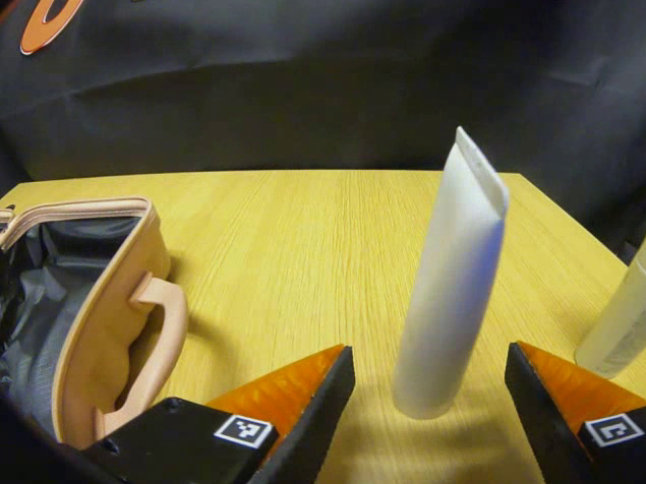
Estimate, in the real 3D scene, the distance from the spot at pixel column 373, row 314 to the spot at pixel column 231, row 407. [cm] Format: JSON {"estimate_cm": 16.0}
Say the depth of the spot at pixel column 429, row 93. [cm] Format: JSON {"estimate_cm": 38.2}
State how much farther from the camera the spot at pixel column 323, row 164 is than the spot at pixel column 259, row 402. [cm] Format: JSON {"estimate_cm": 36.1}
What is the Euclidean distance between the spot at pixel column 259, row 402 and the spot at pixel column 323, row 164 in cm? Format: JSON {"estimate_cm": 41.1}
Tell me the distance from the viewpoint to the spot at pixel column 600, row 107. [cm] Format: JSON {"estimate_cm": 33.0}
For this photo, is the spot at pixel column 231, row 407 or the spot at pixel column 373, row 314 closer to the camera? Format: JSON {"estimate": "spot at pixel column 231, row 407"}
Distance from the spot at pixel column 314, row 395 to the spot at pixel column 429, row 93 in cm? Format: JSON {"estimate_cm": 42.8}
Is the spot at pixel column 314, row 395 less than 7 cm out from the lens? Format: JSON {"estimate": false}
